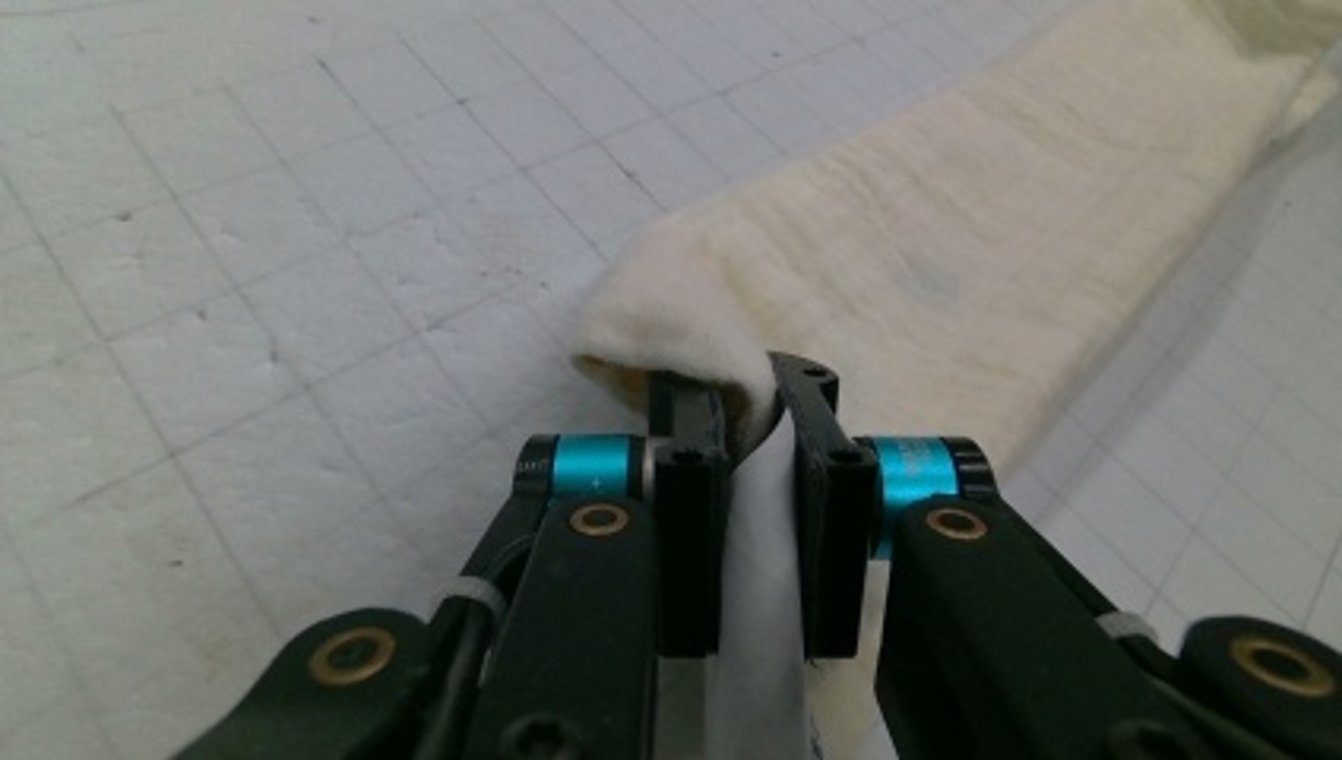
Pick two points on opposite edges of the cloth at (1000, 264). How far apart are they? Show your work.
True size ≈ 7.9 cm
Opposite edges: (922, 106), (1067, 398)
Size in the image = sqrt((1067 - 922)^2 + (398 - 106)^2) = 326 px
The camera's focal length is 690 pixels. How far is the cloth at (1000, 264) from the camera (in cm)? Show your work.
Depth = focal length * true size / size in the image = 690 * 7.9 / 326 = 16.7 cm
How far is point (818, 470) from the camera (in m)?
0.080
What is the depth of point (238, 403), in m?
0.106
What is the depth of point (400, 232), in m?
0.129
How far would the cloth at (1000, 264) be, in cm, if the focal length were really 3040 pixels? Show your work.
Depth = focal length * true size / size in the image = 3040 * 7.9 / 326 = 73.7 cm
